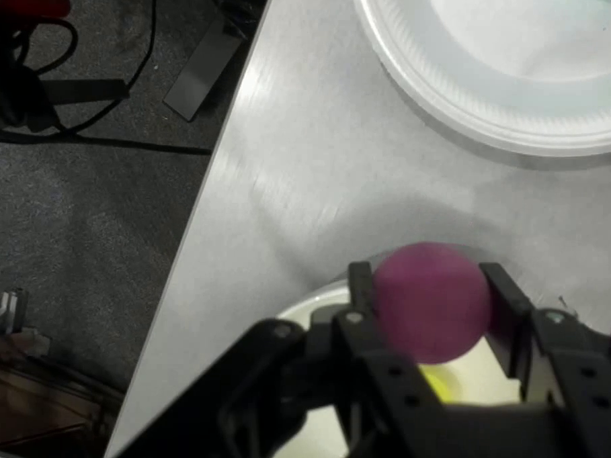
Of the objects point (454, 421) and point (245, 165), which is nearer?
point (454, 421)

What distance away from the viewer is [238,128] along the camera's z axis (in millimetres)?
308

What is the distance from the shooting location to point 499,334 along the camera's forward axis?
14.3 cm

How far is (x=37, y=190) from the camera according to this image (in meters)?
1.26

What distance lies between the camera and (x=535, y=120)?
25.9 centimetres

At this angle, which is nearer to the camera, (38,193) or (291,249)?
(291,249)

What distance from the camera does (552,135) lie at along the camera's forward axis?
10.11 inches

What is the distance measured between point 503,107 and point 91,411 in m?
1.38

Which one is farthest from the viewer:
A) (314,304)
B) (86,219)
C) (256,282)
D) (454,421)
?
(86,219)

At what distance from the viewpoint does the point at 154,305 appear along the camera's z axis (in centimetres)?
131.2

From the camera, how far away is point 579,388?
3.52 inches

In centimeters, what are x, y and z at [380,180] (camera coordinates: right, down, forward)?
(4.6, -2.9, 30.0)

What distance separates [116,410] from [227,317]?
3.912ft

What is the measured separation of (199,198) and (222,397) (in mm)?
243

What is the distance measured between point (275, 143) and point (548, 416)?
241 mm

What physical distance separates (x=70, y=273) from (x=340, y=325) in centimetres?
135.0

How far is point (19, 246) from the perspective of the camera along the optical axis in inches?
52.04

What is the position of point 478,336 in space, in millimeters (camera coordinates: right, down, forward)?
(56, 35, 157)

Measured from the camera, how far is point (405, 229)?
0.31 meters

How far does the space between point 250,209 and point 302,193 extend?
3.7cm

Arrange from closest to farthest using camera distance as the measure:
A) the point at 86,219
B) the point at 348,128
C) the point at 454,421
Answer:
the point at 454,421, the point at 348,128, the point at 86,219

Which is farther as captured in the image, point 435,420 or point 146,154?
point 146,154

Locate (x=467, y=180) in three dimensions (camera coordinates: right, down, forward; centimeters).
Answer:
(9.6, -2.9, 28.9)
